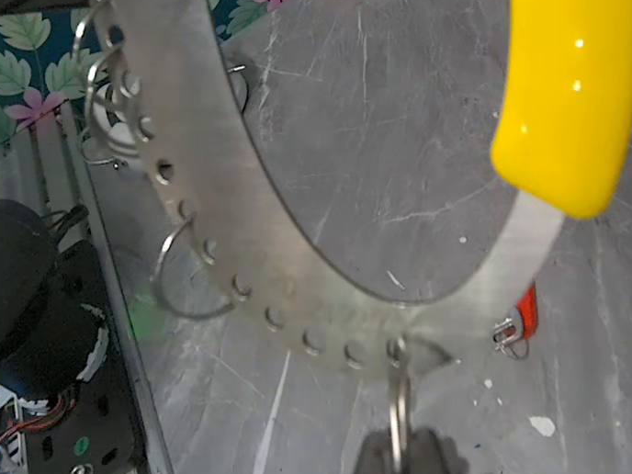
Prompt: the depth at the spot at pixel (383, 306) (cm)? Just the number.
Response: 10.4

Prompt: How far would I have to move to get from the spot at pixel (595, 45) to the spot at pixel (240, 129) in a straight line (cm)? Just the number.
Response: 5.8

Prompt: depth of the spot at pixel (23, 297)
(in cm) Just the number.
Response: 40.4

Prompt: How far from the camera would you say the spot at pixel (595, 45) is (cm)? Just the number.
Response: 7.1

